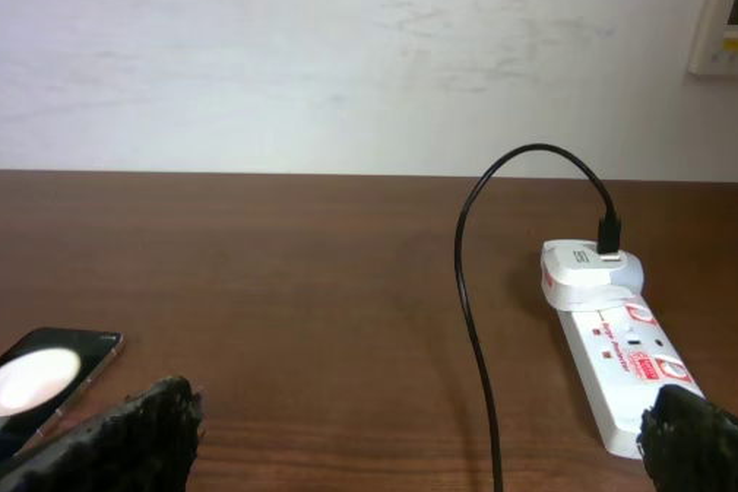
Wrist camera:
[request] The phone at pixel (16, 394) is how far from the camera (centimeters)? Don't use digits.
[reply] Twenty-nine centimetres.
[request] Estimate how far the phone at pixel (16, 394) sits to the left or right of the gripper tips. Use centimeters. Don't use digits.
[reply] Twenty-six centimetres to the left.
